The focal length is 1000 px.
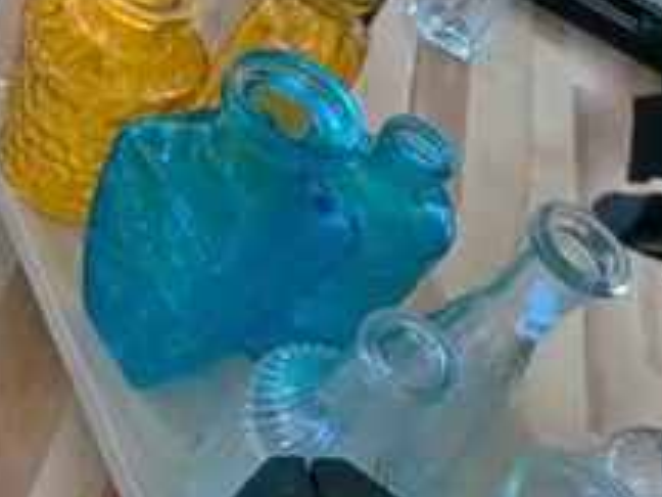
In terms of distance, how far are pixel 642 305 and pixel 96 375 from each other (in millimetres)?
405

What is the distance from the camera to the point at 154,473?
0.35 metres

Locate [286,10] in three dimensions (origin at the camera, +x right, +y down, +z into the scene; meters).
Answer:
(-0.019, -0.094, 0.406)

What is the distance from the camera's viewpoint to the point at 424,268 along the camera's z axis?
0.38 metres

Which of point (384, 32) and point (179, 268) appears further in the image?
point (384, 32)

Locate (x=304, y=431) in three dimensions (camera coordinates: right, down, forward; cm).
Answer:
(-0.8, 5.0, 27.1)

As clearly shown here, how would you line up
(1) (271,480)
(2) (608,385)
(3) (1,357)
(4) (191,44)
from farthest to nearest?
(2) (608,385) → (3) (1,357) → (4) (191,44) → (1) (271,480)

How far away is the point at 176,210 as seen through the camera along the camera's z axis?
0.31 m

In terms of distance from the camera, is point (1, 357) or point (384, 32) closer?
point (1, 357)

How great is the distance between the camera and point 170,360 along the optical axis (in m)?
0.36

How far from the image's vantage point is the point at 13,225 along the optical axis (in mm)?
398

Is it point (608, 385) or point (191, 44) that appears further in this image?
point (608, 385)

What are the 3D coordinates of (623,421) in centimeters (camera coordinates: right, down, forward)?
(16.2, 9.8, 57.0)

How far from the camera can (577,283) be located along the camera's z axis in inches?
11.53

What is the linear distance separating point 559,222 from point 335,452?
0.09 m

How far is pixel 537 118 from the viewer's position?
2.425ft

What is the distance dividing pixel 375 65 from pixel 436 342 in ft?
1.41

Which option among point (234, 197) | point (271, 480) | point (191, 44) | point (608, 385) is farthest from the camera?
point (608, 385)

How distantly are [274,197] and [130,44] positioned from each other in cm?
9.0

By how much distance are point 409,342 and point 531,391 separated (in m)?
0.29

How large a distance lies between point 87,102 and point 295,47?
0.09m

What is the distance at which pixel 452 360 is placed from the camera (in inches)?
10.89

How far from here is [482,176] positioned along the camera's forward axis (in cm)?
65.8
